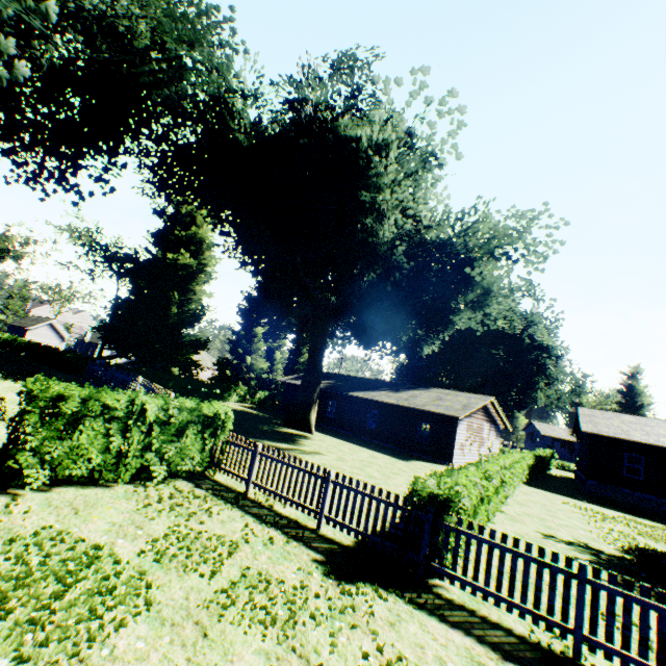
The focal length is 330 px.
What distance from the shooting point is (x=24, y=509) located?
607cm

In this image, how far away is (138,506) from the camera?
23.6ft

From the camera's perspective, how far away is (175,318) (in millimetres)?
38312

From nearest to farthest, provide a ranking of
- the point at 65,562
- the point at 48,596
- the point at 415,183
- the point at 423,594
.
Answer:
the point at 48,596, the point at 65,562, the point at 423,594, the point at 415,183

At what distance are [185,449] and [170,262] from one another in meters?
35.1

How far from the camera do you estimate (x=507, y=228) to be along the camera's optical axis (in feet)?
61.3

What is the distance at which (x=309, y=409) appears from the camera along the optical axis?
2641 centimetres

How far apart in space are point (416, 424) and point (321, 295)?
1360 cm

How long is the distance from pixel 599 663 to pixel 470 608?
1881mm

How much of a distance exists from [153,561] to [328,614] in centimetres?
288

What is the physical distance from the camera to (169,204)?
67.8ft

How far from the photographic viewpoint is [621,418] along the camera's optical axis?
2722 centimetres

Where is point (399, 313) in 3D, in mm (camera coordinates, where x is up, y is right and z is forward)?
(1387, 4759, 23984)

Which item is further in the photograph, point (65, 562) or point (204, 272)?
point (204, 272)

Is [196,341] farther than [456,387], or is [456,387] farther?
[456,387]

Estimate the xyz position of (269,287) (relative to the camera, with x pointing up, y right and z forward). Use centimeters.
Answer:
(370, -523, 2723)

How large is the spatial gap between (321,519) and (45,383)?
667 centimetres

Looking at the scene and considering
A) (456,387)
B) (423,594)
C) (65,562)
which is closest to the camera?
(65,562)

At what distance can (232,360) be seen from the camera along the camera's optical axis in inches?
1588

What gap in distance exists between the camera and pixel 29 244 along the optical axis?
62.1 metres

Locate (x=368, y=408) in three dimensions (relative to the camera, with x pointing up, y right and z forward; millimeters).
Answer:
(-6815, 3243, 30078)

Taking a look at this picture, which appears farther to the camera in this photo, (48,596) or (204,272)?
(204,272)

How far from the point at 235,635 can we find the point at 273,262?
86.2 feet
